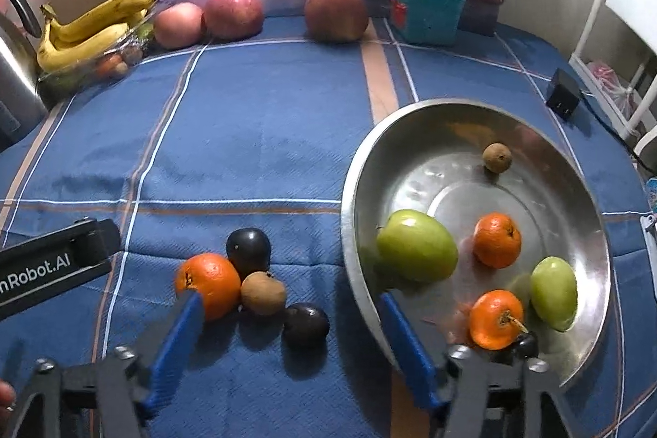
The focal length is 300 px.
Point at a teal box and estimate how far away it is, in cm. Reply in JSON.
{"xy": [427, 8], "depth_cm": 25.1}
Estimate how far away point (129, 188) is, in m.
0.23
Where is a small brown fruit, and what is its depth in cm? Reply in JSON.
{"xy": [263, 293], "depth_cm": 15.8}
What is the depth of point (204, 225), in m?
0.20
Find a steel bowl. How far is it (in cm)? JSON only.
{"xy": [472, 117], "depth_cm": 20.3}
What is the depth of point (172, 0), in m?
0.33
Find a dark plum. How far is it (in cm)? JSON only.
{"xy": [249, 251], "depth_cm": 17.2}
